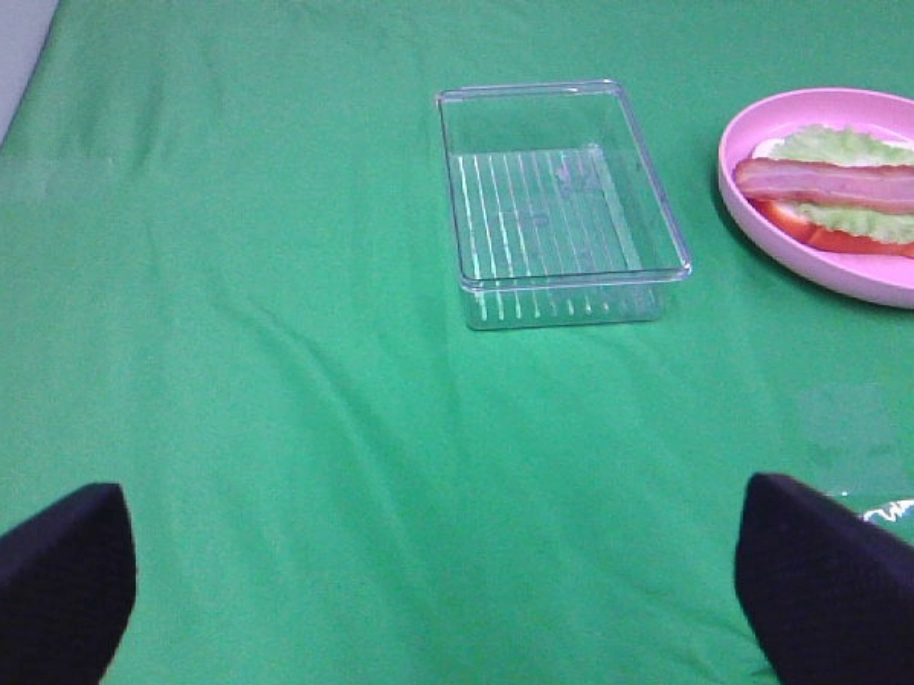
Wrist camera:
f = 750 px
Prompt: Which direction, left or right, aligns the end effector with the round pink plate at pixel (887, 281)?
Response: right

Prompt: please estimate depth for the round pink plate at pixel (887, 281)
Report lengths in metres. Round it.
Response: 0.44

